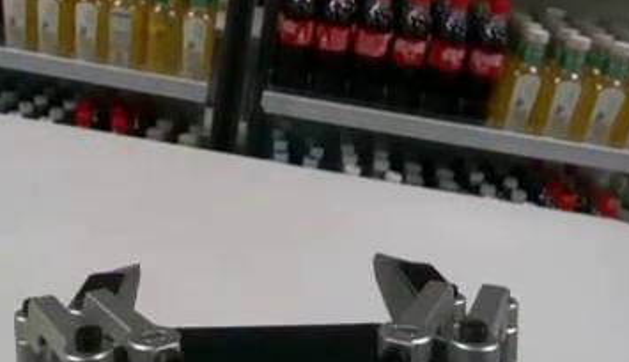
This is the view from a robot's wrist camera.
(1) is the point at (66, 157) behind the point at (225, 6) depth-wise
Return a boolean.
Solution: false
(2) Checking: how far is the point at (326, 47) from the point at (66, 157), in centimeters?
Solution: 64.3 cm
(3) How far back from the lens is the point at (277, 94), in centimeters?
Solution: 108.6 cm
(4) Is the point at (202, 274) less than 100 cm out from the lens? Return a boolean.
Solution: true
(5) What's the camera's distance to the point at (622, 110), in centimeters?
Solution: 113.5 cm
(6) Range to the point at (612, 18), in centimeters?
Solution: 137.9 cm
(7) Is the point at (326, 47) nearer than 200 cm to the camera or not? Return a boolean.
Solution: true
